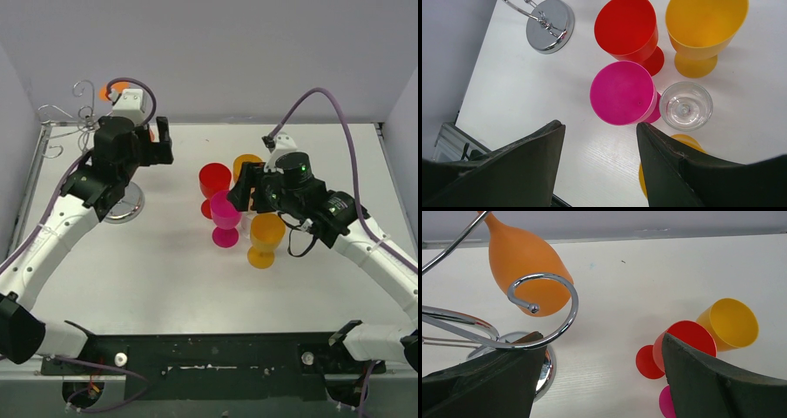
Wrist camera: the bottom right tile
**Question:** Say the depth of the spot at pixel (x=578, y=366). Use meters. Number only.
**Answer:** 0.44

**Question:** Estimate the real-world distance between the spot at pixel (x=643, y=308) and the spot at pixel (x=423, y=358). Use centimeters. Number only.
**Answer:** 48

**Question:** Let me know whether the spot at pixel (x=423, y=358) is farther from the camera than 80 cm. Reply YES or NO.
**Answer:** NO

